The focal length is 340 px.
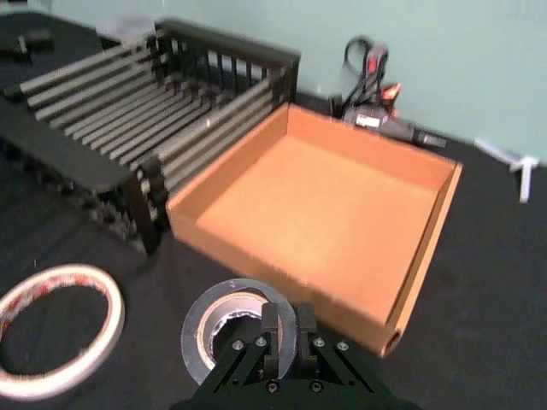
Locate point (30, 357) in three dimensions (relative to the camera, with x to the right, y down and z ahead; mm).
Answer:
(-168, 101, 228)

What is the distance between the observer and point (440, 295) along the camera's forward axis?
0.272m

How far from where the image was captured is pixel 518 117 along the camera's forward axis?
0.375 m

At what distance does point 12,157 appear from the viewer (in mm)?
358

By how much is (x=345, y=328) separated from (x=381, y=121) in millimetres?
260

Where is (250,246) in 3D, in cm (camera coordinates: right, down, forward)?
(-2.2, 3.2, 29.9)

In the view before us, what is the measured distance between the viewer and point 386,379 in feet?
0.743

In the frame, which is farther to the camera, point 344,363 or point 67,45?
point 67,45

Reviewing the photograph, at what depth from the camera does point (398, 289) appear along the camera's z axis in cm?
27.4

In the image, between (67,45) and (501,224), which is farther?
(67,45)

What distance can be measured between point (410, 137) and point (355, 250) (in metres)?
0.180

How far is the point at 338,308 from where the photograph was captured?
23.2 cm

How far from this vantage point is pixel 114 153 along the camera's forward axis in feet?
1.201

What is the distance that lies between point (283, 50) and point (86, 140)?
0.811 feet

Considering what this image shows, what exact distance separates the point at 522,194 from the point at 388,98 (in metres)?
0.178

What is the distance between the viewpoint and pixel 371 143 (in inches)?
14.24

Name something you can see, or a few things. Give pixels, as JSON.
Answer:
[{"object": "silver tape", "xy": [224, 328]}]
